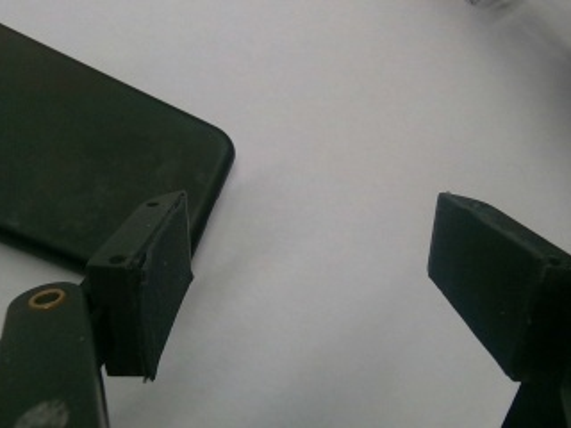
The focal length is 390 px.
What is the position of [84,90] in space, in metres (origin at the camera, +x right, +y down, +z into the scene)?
(-0.079, -0.049, 0.148)

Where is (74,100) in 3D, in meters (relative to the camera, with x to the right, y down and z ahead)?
(-0.081, -0.043, 0.144)

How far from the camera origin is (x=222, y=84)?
190 millimetres

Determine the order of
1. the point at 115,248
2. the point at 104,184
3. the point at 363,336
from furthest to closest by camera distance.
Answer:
1. the point at 363,336
2. the point at 104,184
3. the point at 115,248

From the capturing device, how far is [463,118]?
0.256 meters

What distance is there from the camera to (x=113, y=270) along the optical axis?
65 millimetres

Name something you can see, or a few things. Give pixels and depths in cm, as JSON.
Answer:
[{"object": "phone", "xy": [27, 134], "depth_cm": 13.3}]

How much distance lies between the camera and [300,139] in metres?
0.195

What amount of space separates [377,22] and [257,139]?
14.5 cm

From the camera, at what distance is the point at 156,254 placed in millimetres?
75

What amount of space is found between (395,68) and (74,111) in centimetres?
19.2

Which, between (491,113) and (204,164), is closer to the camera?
(204,164)

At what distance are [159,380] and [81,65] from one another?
12.5cm

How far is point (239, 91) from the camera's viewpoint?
19.2 cm

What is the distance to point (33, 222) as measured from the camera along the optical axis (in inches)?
4.83

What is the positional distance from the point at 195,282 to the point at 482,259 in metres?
0.099

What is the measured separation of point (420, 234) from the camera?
0.200 meters

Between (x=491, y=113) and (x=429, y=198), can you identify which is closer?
(x=429, y=198)
